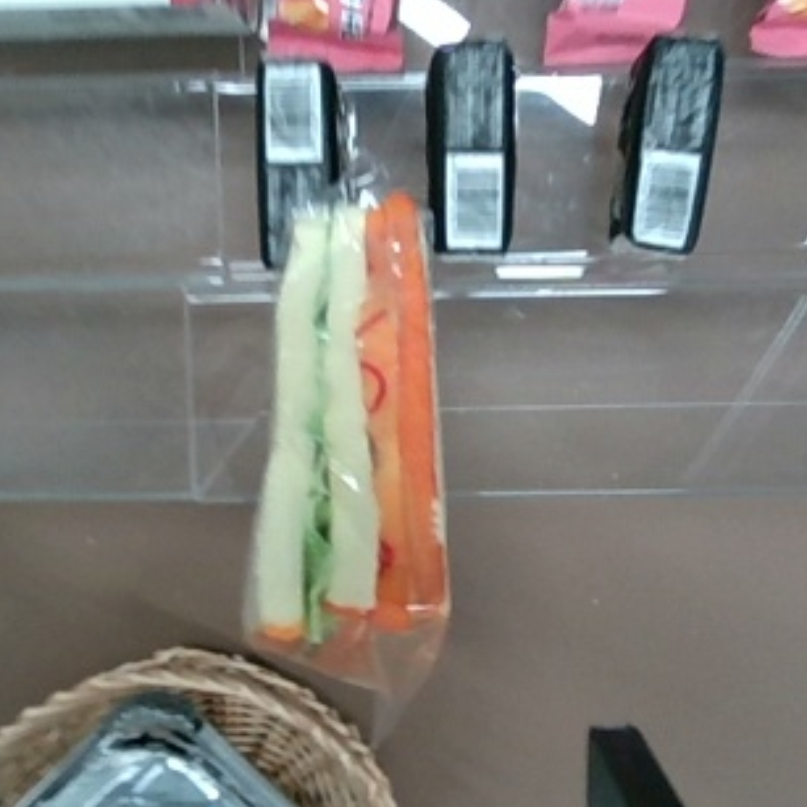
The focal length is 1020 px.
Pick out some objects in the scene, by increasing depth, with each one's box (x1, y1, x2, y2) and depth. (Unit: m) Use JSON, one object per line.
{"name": "black wrapped package", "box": [612, 37, 726, 255], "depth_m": 0.345}
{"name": "black wrapped package", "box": [426, 39, 515, 252], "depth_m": 0.347}
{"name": "black wrapped package", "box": [255, 60, 344, 268], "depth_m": 0.352}

